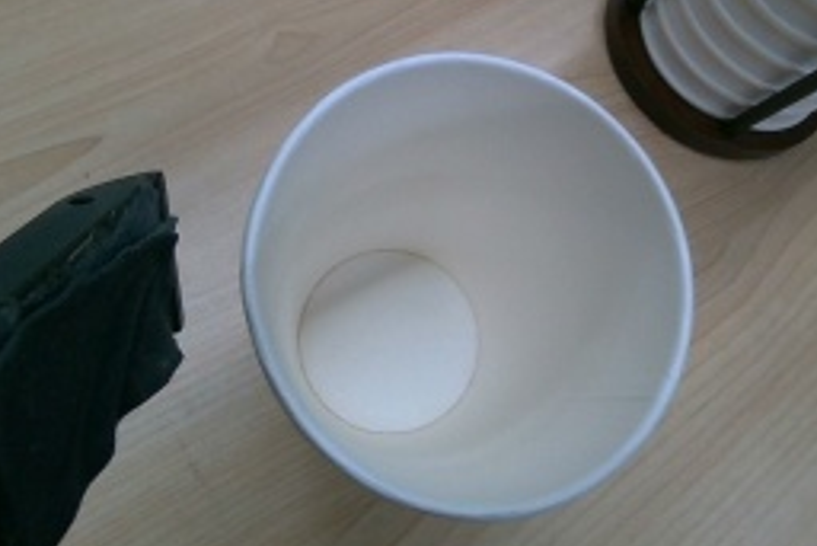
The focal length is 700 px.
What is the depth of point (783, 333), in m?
0.267
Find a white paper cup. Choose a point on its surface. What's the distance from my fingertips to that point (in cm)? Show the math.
Where the fingertips would meet: at (508, 197), depth ~ 11.2 cm
White paper cup: at (467, 269), depth ~ 22.6 cm
Forward = object depth - fingertip depth = 22.6 - 11.2 = 11.4 cm
Right of the fingertips ~ -0.3 cm
Down from the fingertips ~ 2.5 cm
Straight-line distance = sqrt(forward**2 + right**2 + down**2) = sqrt(11.4**2 + (-0.3)**2 + 2.5**2) = 11.7 cm
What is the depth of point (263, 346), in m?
0.115
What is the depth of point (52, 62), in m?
0.234
